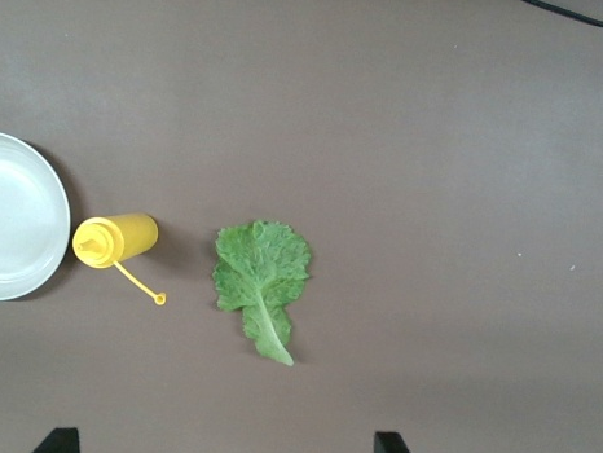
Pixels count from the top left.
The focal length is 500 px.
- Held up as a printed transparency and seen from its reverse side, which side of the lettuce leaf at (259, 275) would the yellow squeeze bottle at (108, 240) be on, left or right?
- right
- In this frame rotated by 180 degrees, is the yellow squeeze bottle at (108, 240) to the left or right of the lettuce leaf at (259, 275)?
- right
